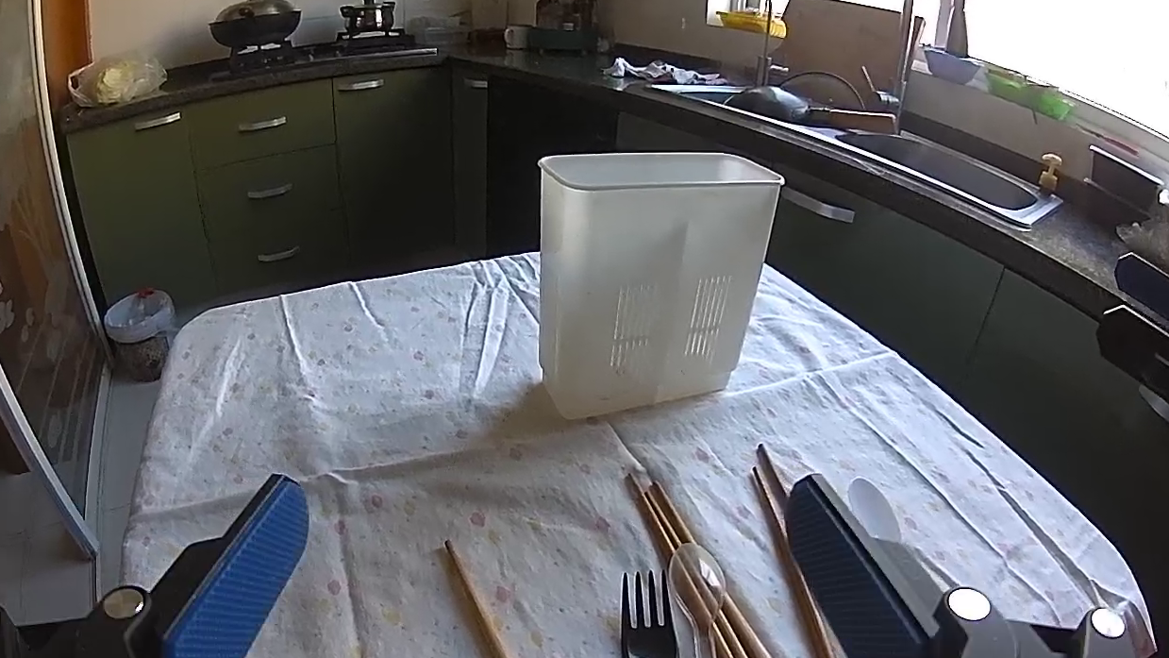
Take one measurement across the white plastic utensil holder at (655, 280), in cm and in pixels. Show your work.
Actual size: about 16.8 cm
Edge pixels: (660, 152), (660, 404)
Size in pixels = 404 - 152 = 252 px
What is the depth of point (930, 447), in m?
0.348
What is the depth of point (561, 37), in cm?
181.4
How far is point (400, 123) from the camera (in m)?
1.794
